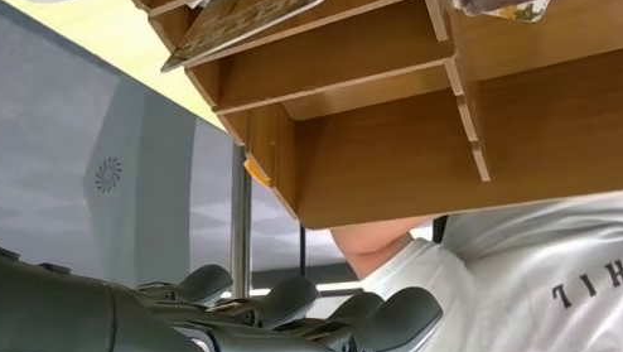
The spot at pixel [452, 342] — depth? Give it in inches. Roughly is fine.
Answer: 31 in from the camera.
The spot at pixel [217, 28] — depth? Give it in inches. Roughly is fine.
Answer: 7 in from the camera.
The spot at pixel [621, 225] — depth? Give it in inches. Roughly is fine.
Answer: 31 in from the camera.
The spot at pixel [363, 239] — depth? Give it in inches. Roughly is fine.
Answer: 28 in from the camera.
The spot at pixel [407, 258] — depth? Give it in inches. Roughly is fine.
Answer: 29 in from the camera.
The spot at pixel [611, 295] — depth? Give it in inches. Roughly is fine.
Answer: 31 in from the camera.
